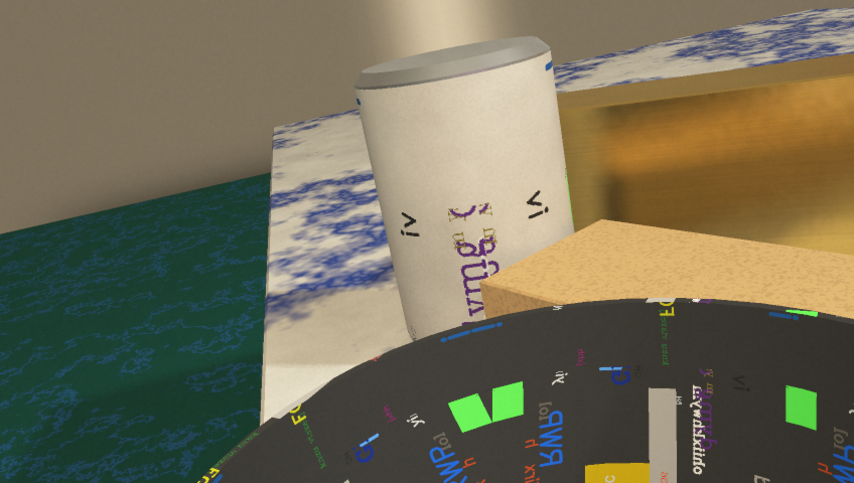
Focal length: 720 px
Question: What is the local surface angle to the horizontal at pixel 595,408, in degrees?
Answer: 76

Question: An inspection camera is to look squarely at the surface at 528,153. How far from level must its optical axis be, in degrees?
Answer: 0

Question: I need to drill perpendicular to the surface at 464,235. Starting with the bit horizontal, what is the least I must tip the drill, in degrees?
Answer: 0

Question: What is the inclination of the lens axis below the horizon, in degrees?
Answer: 18

